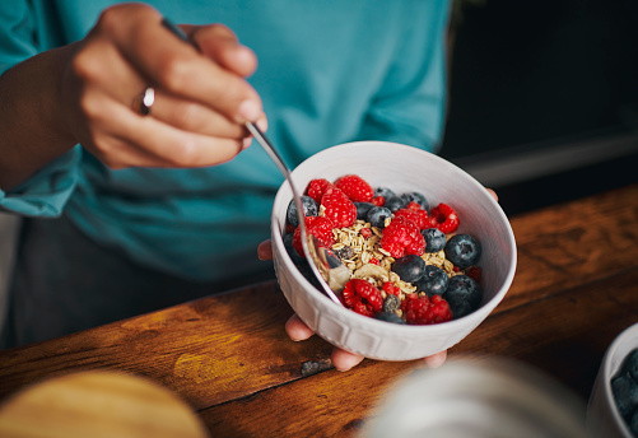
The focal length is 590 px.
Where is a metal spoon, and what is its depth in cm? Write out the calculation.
Position in the image: (310, 242)
Opposite edges: (164, 18), (340, 303)
Apparent span = √((340 − 164)² + (303 − 18)²) = 335 px
Physical span ≈ 16.8 cm
Distance = focal length × physical span ÷ apparent span = 590 × 16.8 ÷ 335 = 29.6 cm
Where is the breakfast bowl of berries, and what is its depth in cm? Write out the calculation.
Position in the image: (394, 248)
Opposite edges: (274, 203), (503, 294)
Apparent span = √((503 − 274)² + (294 − 203)²) = 246 px
Physical span ≈ 13.2 cm
Distance = focal length × physical span ÷ apparent span = 590 × 13.2 ÷ 246 = 31.7 cm
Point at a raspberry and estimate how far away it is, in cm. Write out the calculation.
Position in the image: (425, 310)
Opposite edges: (401, 307), (451, 312)
Apparent span = √((451 − 401)² + (312 − 307)²) = 50 px
Physical span ≈ 2.5 cm
Distance = focal length × physical span ÷ apparent span = 590 × 2.5 ÷ 50 = 29.5 cm
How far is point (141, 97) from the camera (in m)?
0.255
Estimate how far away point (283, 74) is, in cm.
41.7
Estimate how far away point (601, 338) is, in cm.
34.2
